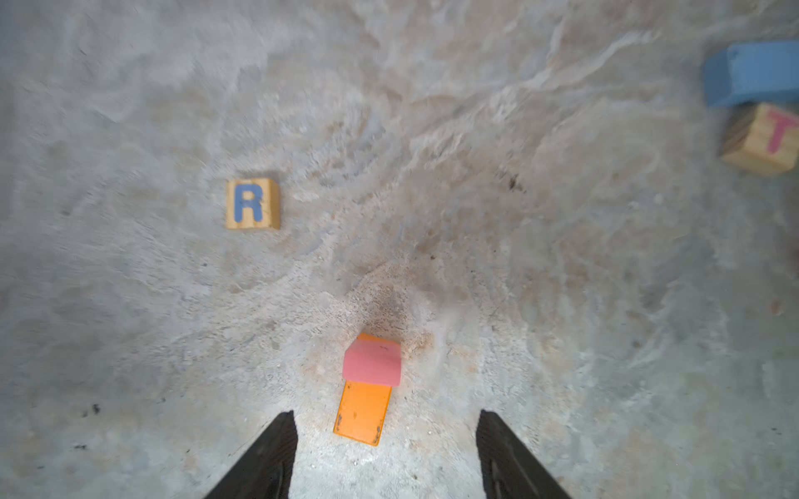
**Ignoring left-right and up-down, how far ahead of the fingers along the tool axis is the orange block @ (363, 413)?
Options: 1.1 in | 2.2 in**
2.2 in

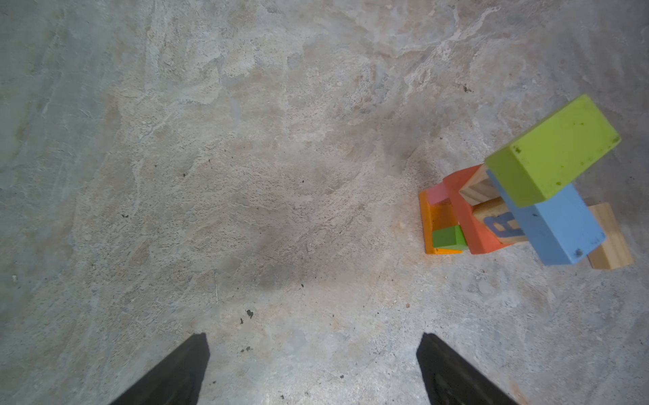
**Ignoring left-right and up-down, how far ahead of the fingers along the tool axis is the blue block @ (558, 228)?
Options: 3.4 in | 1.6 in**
1.6 in

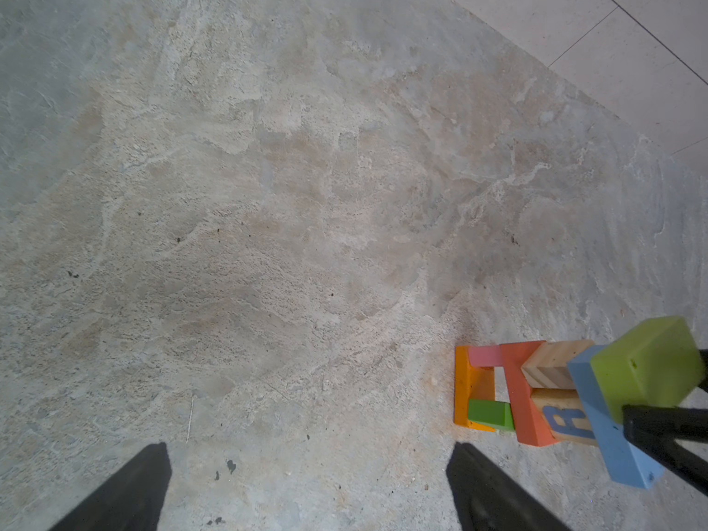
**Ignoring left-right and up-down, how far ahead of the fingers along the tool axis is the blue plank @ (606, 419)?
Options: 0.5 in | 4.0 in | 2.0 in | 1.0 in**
2.0 in

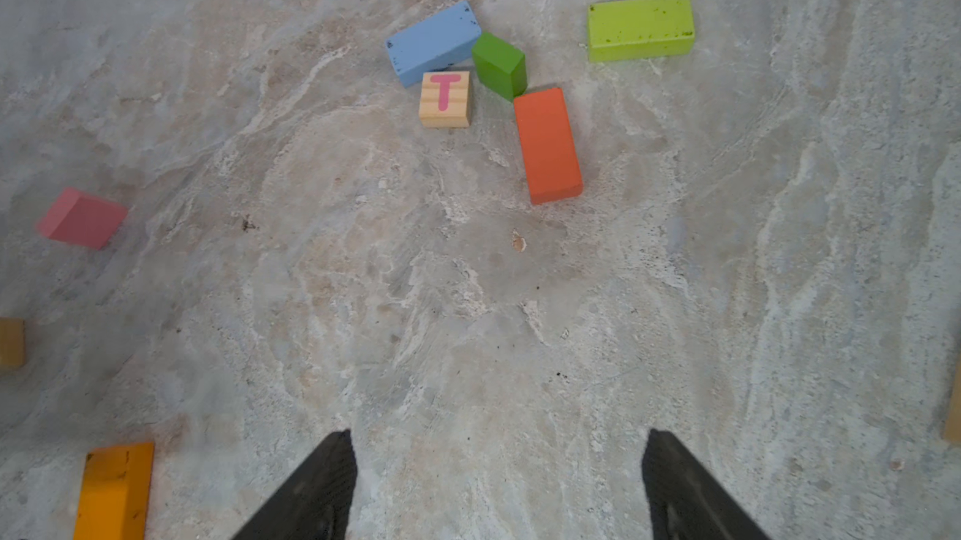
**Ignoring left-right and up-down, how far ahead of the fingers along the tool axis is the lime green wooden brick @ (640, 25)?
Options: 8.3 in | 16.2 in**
8.3 in

